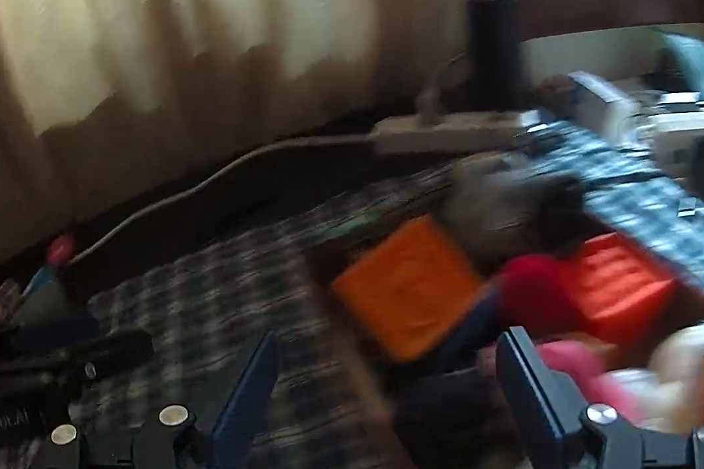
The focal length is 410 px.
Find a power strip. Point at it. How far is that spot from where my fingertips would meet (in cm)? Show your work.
Where the fingertips would meet: at (389, 339), depth ≈ 12.9 cm
Power strip: at (473, 130), depth ≈ 43.0 cm
Ahead = object depth - fingertip depth = 43.0 - 12.9 = 30.1 cm
Right of the fingertips ≈ 9.5 cm
Down from the fingertips ≈ -14.4 cm
Straight-line distance = √(ahead² + right² + down²) = √(30.1² + 9.5² + (-14.4)²) = 34.7 cm
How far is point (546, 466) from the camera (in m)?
0.069
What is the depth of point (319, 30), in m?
0.451
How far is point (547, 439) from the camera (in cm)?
7.2
